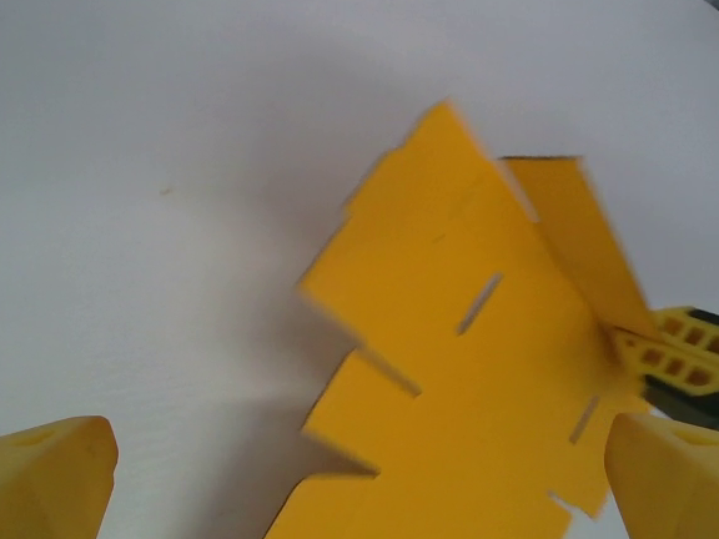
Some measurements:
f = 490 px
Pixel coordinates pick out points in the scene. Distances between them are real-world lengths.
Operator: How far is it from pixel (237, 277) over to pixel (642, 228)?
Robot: 0.404 meters
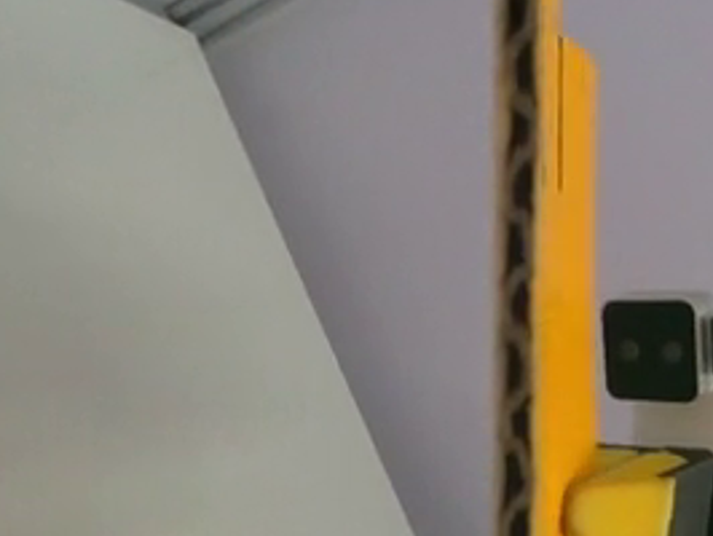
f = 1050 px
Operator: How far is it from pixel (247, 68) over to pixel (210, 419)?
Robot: 0.380 meters
